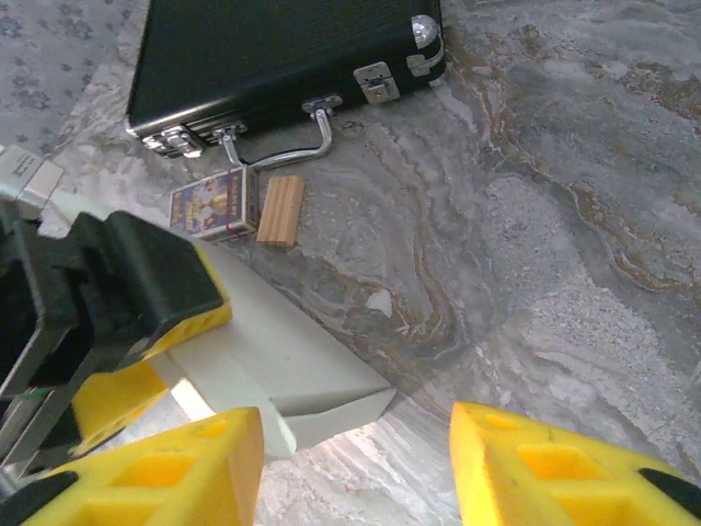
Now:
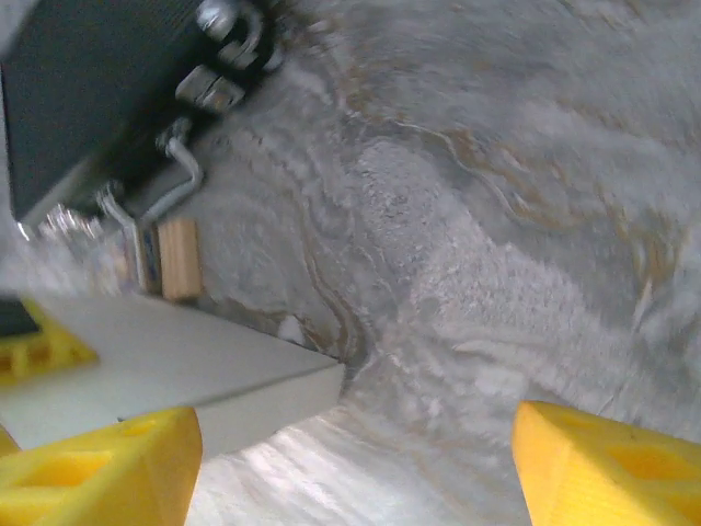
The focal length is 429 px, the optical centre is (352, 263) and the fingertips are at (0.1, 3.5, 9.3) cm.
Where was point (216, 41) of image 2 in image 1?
[417, 47]
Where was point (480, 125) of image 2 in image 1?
[605, 192]
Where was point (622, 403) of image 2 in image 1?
[671, 429]
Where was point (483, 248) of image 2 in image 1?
[583, 284]
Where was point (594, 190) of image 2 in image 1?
[686, 266]
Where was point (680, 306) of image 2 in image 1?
out of view
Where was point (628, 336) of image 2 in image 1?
[688, 380]
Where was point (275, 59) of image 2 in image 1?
[438, 80]
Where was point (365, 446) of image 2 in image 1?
[430, 416]
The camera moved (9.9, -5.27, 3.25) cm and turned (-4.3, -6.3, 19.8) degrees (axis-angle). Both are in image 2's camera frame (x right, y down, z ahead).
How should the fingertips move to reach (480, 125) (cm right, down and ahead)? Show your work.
Same point in image 1: (605, 192)
Lens distortion: small
Corrected for the turn = (605, 192) rotated by (4.3, 6.3, -19.8) degrees = (630, 54)
Disparity in x = 630 - 480 = 150 px
Pixels from centre = 630 - 352 = 278 px
Depth = (focal length * move right - pixels from centre * move ahead) / disparity = (429 * 9.9 - 278 * 3.25) / 150 = (4247.1 - 903.5) / 150 = 3343.6 / 150 = 22.3 cm
Right of the camera = (x - centre x) * depth / focal length = (480 - 352) * 22.3 / 429 = 6.7 cm
Down from the camera = (y - centre y) * depth / focal length = (125 - 263) * 22.3 / 429 = -7.2 cm
From the fingertips = (right, down, depth) - fingertips = (6.7, -7.2, 22.3) - (0.1, 3.5, 9.3) = (6.6, -10.7, 13.0) cm
Would closing now pinch that exact spot? no
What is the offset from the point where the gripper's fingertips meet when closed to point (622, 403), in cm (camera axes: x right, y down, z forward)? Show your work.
Same point in image 1: (671, 429)
Lens distortion: small
Corrected for the turn = (671, 429) rotated by (4.3, 6.3, -19.8) degrees = (781, 274)
Disparity in x = 781 - 622 = 159 px
Pixels from centre = 781 - 352 = 429 px
Depth = (focal length * move right - pixels from centre * move ahead) / disparity = (429 * 9.9 - 429 * 3.25) / 159 = (4247.1 - 1394.25) / 159 = 2852.85 / 159 = 17.9 cm
Right of the camera: about 11.4 cm
Down from the camera: about 6.0 cm
From the fingertips = (right, down, depth) - fingertips = (11.4, 6.0, 17.9) - (0.1, 3.5, 9.3) = (11.3, 2.5, 8.6) cm
Would closing now pinch that exact spot? no
